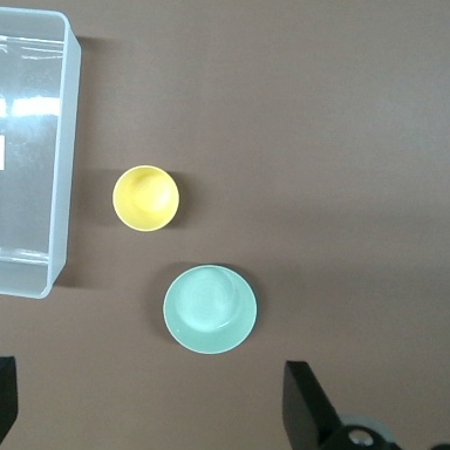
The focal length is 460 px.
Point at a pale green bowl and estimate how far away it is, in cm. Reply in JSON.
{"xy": [209, 308], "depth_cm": 63.0}
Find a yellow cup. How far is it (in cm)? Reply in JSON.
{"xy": [147, 197], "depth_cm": 60.8}
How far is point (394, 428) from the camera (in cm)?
65.2
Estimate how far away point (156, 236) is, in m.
0.620
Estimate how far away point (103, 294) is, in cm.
63.2
